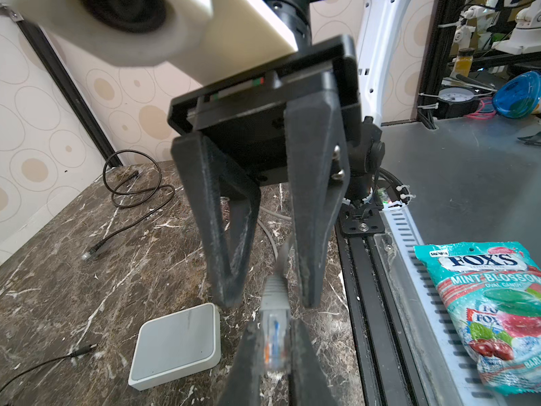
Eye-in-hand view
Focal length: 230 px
At what distance from the camera does the point at x=107, y=244 appear?
[a] 241 millimeters
[b] 483 millimeters
[b]
Do you think the point at x=130, y=172 or the point at x=219, y=84 is closer to the camera?
[a] the point at x=130, y=172
[b] the point at x=219, y=84
[b]
How far does the point at x=430, y=296 lie from the point of view of this shot?
[a] 1388 millimeters
[b] 637 millimeters
[c] 3022 millimeters
[d] 293 millimeters
[d]
